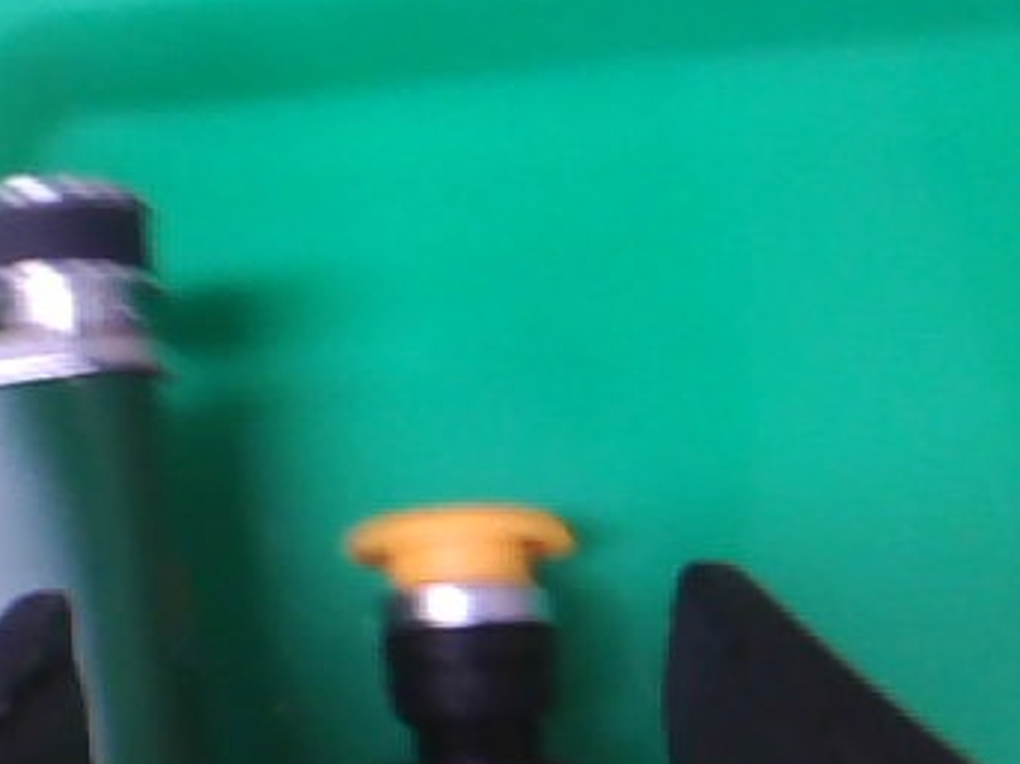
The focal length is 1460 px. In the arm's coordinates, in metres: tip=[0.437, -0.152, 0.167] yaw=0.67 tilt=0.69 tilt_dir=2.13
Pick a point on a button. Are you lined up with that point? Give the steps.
Button: pixel (465, 759)
Spot straight below the gripper: (322, 745)
Gap right in the image: about 0.022 m
Gap up in the image: about -0.003 m
Image right, in the arm's axes = (cos(yaw), sin(yaw)) = (cos(0.67), sin(0.67)) = (0.784, 0.621)
Image up, in the arm's axes = (-sin(yaw), cos(yaw)) = (-0.621, 0.784)
Move = gap right * image right + gap up * image up = 0.022 * (0.784, 0.621) + (-0.003) * (-0.621, 0.784) = (0.019, 0.011) m
Goal = tip + move = (0.437, -0.152) + (0.019, 0.011) = (0.456, -0.141) m
Length of the move = sqrt(0.019^2 + 0.011^2) = 0.022 m
Lined up (within 0.02 m)? 0.022 >= 0.02, so no
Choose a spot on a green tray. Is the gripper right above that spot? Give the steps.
Green tray: pixel (911, 298)
Spot straight below the gripper: (322, 745)
Gap right in the image: about 0.116 m
Gap up in the image: about 0.083 m
Image right, in the arm's axes = (cos(yaw), sin(yaw)) = (cos(0.67), sin(0.67)) = (0.784, 0.621)
Image up, in the arm's axes = (-sin(yaw), cos(yaw)) = (-0.621, 0.784)
Move = gap right * image right + gap up * image up = 0.116 * (0.784, 0.621) + 0.083 * (-0.621, 0.784) = (0.039, 0.137) m
Goal = tip + move = (0.437, -0.152) + (0.039, 0.137) = (0.476, -0.015) m
Length of the move = sqrt(0.039^2 + 0.137^2) = 0.142 m
Lined up (within 0.02 m)? 0.142 >= 0.02, so no
